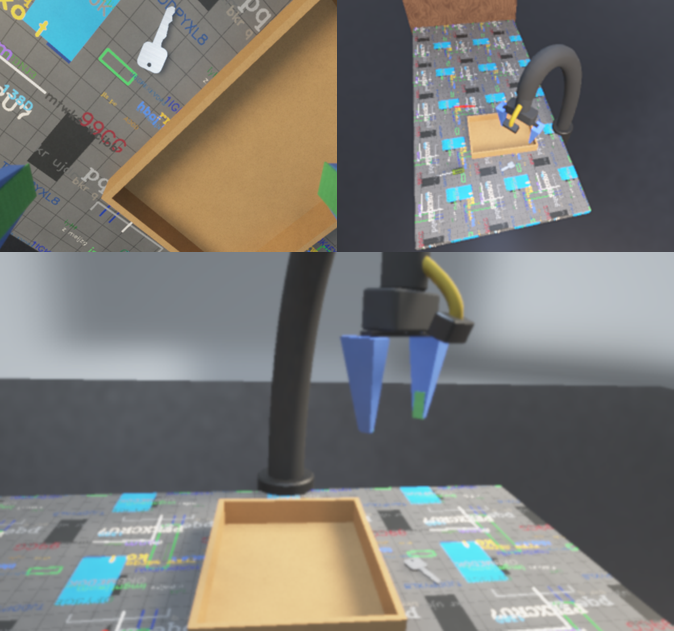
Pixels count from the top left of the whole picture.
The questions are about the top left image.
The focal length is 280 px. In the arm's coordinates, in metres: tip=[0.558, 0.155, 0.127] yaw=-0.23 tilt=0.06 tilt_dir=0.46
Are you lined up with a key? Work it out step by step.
Key: at (155, 48)
Where the gripper would land: (169, 96)
Offset right in the image ≈ -0.011 m
Offset up in the image ≈ 0.041 m
Image right, in the arm's axes = (cos(yaw), sin(yaw)) = (cos(-0.23), sin(-0.23)) = (0.974, -0.228)
Image up, in the arm's axes = (-sin(yaw), cos(yaw)) = (0.228, 0.974)
Move = offset right × image right + offset up × image up = -0.011 × (0.974, -0.228) + 0.041 × (0.228, 0.974) = (-0.001, 0.042) m
Goal = tip + move = (0.558, 0.155) + (-0.001, 0.042) = (0.557, 0.197) m
Distance to move = √((-0.001)² + 0.042²) = 0.042 m
Lined up (within 0.02 m)? 0.042 ≥ 0.02, so no
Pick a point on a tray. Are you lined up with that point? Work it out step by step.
Tray: at (281, 137)
Where the gripper would land: (169, 96)
Offset right in the image ≈ 0.108 m
Offset up in the image ≈ -0.040 m
Image right, in the arm's axes = (cos(yaw), sin(yaw)) = (cos(-0.23), sin(-0.23)) = (0.974, -0.228)
Image up, in the arm's axes = (-sin(yaw), cos(yaw)) = (0.228, 0.974)
Move = offset right × image right + offset up × image up = 0.108 × (0.974, -0.228) + (-0.040) × (0.228, 0.974) = (0.096, -0.064) m
Goal = tip + move = (0.558, 0.155) + (0.096, -0.064) = (0.654, 0.091) m
Distance to move = √(0.096² + (-0.064)²) = 0.115 m
Lined up (within 0.02 m)? 0.115 ≥ 0.02, so no
